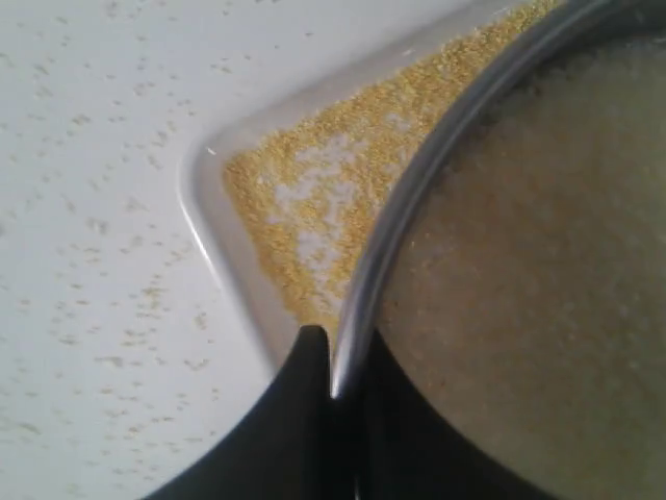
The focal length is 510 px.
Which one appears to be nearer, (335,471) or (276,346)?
(335,471)

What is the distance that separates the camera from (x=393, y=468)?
65 millimetres

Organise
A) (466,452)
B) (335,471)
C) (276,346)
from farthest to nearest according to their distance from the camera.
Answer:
(276,346)
(335,471)
(466,452)

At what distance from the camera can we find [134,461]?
20.1 centimetres

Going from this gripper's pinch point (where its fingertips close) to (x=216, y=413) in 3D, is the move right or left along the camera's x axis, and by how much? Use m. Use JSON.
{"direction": "left", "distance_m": 0.047}

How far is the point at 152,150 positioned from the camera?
21.2cm

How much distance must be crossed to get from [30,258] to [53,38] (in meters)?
0.092

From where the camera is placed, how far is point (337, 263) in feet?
0.680

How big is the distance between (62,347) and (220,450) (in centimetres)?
16.2

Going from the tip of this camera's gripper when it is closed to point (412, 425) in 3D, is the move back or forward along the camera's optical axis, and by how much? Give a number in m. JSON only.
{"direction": "back", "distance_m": 0.043}

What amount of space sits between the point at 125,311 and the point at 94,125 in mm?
78

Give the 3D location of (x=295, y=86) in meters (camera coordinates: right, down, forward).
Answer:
(-0.015, -0.057, 0.208)

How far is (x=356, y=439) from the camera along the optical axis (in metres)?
0.087

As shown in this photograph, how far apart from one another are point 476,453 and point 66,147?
0.201m

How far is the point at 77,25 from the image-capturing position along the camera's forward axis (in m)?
0.217

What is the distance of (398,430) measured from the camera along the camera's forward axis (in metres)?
0.075

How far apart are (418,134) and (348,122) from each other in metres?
0.030

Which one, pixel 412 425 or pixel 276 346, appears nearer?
pixel 412 425

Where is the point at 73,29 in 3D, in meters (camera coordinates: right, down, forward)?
(-0.108, -0.082, 0.217)

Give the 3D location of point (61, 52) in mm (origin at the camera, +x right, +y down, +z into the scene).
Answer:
(-112, -72, 215)

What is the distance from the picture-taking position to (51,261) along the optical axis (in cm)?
20.7

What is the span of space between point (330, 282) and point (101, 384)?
98mm

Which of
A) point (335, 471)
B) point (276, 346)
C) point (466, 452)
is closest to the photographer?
point (466, 452)

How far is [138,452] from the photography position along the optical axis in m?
0.201

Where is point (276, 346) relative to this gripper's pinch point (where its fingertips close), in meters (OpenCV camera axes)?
(-0.023, 0.015, 0.081)

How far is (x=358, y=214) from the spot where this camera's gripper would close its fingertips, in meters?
0.097
